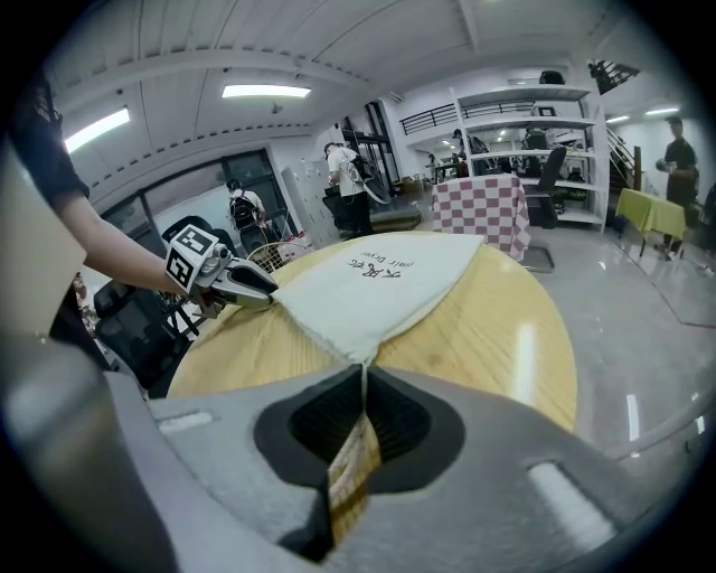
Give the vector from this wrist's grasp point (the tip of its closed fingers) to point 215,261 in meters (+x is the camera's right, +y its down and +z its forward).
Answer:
(-0.242, -0.088, 0.128)

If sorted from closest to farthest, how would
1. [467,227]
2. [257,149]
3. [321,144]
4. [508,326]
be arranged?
[508,326], [467,227], [257,149], [321,144]

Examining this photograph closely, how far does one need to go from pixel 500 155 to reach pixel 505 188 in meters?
1.474

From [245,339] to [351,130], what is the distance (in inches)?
264.04

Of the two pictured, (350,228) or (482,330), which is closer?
(482,330)

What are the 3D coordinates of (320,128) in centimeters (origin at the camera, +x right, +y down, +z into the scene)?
(-101.3, -376.8, 324.3)

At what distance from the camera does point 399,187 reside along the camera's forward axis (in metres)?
6.315

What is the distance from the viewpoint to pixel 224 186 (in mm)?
2648

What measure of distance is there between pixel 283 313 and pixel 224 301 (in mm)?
112

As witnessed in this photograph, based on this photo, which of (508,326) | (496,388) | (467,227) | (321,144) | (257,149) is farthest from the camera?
(321,144)

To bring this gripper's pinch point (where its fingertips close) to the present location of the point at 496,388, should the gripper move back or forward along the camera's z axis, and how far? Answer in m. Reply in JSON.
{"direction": "back", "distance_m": 0.020}

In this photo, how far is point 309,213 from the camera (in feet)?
11.295

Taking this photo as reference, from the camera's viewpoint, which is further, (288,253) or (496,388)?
(288,253)

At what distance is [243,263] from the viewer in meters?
0.288

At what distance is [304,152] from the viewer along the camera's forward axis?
11.329 ft

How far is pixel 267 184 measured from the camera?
327.0cm

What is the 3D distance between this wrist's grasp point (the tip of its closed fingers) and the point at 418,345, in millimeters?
70

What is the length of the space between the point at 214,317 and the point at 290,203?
13.220 feet

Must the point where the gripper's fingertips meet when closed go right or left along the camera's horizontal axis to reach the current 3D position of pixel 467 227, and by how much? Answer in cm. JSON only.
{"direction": "right", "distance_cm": 81.6}

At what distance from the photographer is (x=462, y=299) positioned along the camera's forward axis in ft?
0.505

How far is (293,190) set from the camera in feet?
10.702

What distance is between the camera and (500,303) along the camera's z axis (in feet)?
0.472

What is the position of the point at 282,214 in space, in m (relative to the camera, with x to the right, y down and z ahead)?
(-1.864, -1.593, 3.617)

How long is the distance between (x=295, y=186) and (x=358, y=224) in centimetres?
166.7

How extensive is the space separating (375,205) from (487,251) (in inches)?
183.10

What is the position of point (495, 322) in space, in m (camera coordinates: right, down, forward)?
(0.122, 0.037, 0.130)

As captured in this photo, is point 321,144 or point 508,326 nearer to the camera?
point 508,326
